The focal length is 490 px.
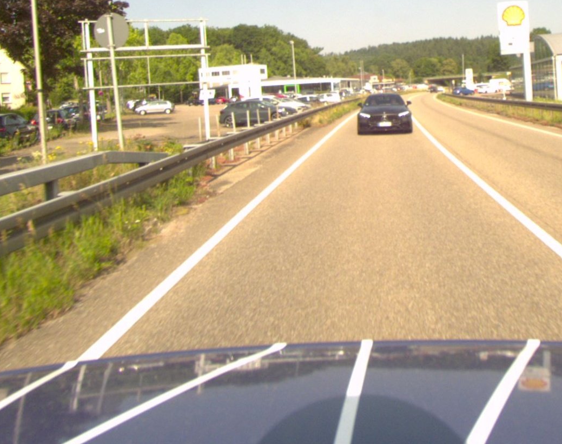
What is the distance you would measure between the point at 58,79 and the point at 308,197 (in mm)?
22505

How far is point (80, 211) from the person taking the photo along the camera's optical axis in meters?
5.36

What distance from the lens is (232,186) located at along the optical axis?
9485 millimetres

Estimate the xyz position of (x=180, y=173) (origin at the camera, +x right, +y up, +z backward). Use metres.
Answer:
(-1.48, 0.79, -8.04)

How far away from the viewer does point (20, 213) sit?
5654 mm

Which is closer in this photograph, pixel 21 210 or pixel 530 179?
pixel 21 210

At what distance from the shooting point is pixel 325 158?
1232 cm

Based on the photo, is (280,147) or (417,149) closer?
(417,149)

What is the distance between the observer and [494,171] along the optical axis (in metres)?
9.15

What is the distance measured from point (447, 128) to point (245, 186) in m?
11.6

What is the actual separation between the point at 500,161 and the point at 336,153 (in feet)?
14.8

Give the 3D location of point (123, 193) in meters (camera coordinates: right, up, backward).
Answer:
(-1.74, 0.37, -6.15)

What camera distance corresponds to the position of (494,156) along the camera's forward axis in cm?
1099

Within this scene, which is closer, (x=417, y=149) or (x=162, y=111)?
(x=417, y=149)

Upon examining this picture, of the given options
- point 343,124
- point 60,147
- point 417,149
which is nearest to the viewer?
point 417,149

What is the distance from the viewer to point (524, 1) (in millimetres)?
27727

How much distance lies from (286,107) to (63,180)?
74.9ft

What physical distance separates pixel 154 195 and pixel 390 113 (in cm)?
1193

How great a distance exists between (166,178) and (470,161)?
6.51 m

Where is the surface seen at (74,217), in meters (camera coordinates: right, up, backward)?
(-1.89, 0.10, -5.26)

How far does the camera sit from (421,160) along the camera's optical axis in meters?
10.9

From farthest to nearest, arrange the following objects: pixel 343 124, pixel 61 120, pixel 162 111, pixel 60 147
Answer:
pixel 162 111 → pixel 61 120 → pixel 343 124 → pixel 60 147

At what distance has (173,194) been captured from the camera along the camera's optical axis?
8.36 metres
